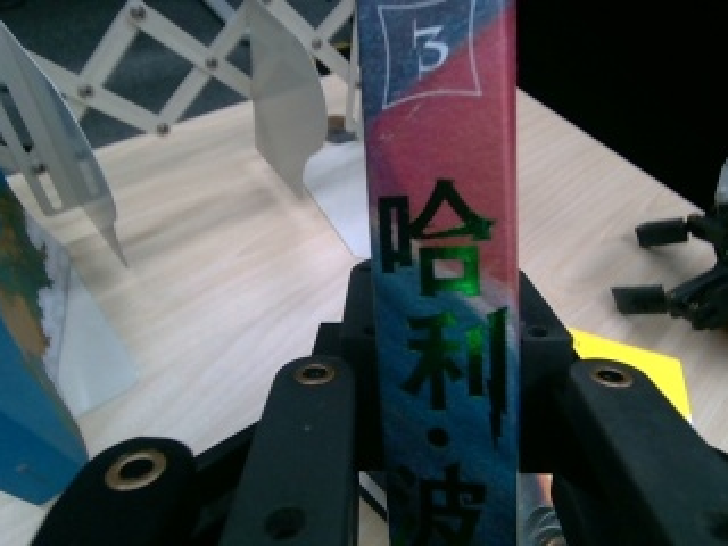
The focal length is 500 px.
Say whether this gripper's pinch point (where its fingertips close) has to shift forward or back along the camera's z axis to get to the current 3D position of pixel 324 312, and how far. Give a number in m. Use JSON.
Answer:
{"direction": "forward", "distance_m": 0.251}

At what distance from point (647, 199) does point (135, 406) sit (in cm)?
50.2

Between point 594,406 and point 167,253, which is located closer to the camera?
point 594,406

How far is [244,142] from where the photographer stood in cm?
47.2

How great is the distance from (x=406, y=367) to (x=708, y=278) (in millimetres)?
366

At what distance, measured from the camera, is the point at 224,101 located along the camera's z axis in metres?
1.50

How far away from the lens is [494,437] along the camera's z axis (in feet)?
0.23

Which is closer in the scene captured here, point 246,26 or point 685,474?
point 685,474

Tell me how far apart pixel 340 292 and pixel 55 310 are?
0.623 feet

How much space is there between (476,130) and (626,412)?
0.137 ft

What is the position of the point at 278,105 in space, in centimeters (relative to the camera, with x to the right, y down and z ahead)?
(-6.2, -12.2, 36.2)

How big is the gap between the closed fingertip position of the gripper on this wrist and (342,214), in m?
0.32

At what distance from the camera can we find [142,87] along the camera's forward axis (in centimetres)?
148.6

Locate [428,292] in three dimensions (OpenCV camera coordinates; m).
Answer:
(0.009, 0.003, 0.067)

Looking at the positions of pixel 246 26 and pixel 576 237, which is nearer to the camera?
pixel 246 26

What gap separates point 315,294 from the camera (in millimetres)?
374

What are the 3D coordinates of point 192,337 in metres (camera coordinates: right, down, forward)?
(-0.115, 0.044, 0.340)

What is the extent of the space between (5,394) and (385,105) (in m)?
0.22

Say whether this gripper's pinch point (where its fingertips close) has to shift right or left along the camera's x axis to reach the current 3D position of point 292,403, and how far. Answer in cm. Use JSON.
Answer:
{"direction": "left", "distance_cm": 2.5}

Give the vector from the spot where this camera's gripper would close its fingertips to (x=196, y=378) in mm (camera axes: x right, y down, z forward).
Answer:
(-122, 60, 209)

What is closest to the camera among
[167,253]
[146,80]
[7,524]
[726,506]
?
[726,506]

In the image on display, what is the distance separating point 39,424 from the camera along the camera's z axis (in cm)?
23.4

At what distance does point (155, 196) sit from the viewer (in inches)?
16.36

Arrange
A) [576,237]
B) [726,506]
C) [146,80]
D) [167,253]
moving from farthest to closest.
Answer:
[146,80] → [576,237] → [167,253] → [726,506]

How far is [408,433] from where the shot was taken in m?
0.07

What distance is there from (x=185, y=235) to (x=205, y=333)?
0.302 feet

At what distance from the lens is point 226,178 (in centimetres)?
43.9
